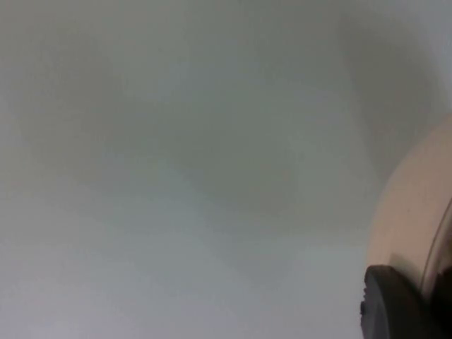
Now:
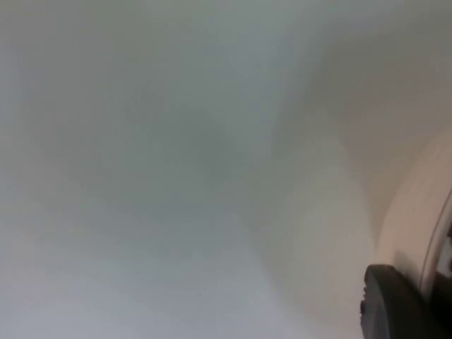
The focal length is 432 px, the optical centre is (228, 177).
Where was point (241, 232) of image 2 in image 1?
[155, 171]
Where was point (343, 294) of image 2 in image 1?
[230, 216]
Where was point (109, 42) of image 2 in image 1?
[60, 40]
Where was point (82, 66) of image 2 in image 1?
[42, 56]
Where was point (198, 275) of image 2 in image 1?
[126, 202]
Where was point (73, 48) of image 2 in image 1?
[36, 44]
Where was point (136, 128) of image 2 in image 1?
[79, 98]
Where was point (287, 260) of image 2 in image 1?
[189, 191]
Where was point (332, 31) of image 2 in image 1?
[212, 32]
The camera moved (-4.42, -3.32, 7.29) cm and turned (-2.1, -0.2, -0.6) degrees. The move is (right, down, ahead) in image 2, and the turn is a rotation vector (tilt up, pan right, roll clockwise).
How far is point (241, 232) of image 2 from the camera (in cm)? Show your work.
Same point in image 1: (155, 171)
Lens distortion: small
With the camera's turn undone = (155, 171) rotated by (2.1, 0.2, 0.6) degrees = (157, 154)
Shift in x = 157 − 241 = -84 px
Pixels from centre = 157 − 228 = -71 px
Depth = (focal length × move right − pixels from centre × move ahead) ÷ shift = (432 × (-4.42) − (-71) × 7.29) ÷ (-84) = (-1909.44 − (-517.59)) ÷ (-84) = -1391.85 ÷ (-84) = 16.6 cm
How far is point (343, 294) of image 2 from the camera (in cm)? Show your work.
Same point in image 1: (230, 216)
Lens distortion: small
With the camera's turn undone = (230, 216) rotated by (2.1, 0.2, 0.6) degrees = (231, 200)
Shift in x = 231 − 343 = -112 px
Pixels from centre = 231 − 228 = 3 px
Depth = (focal length × move right − pixels from centre × move ahead) ÷ shift = (432 × (-4.42) − 3 × 7.29) ÷ (-112) = (-1909.44 − 21.87) ÷ (-112) = -1931.31 ÷ (-112) = 17.2 cm
